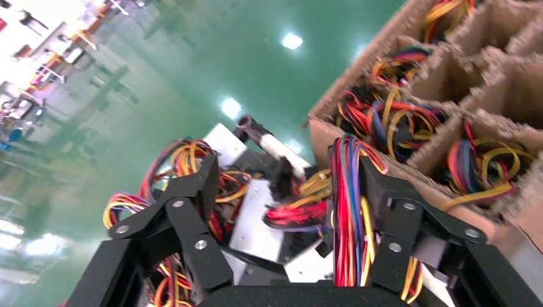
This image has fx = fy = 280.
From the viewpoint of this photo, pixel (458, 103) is 429 millimeters away.
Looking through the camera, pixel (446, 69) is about 393 millimeters away.
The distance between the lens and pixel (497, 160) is 301 millimeters.
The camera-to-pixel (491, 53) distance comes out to 343 millimeters.
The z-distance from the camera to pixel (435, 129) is 332 millimeters.
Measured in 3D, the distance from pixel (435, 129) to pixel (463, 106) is 41 millimeters.
